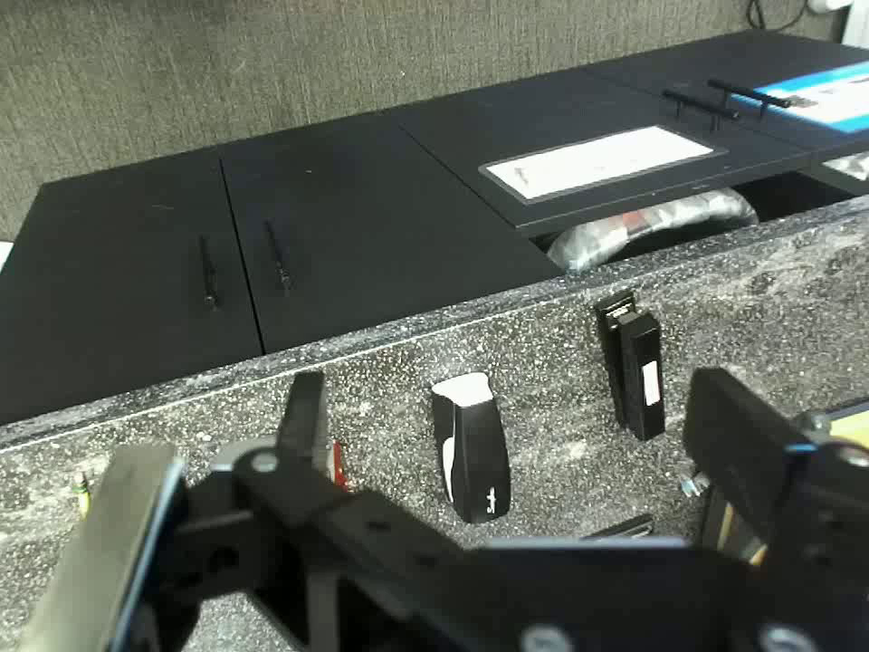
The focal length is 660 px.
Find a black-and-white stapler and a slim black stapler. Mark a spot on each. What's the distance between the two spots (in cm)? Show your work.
Black-and-white stapler: at (477, 462), depth ≈ 57.9 cm
Slim black stapler: at (640, 376), depth ≈ 58.8 cm
Difference across the image ≈ 16.3 cm
Depth difference = 58.8 − 57.9 = 0.9 cm
Distance = √(difference across the image² + depth difference²) = √(16.3² + 0.9²) = 16.3 cm
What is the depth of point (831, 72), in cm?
99.2
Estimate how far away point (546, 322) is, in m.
0.581
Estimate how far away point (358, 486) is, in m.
0.613
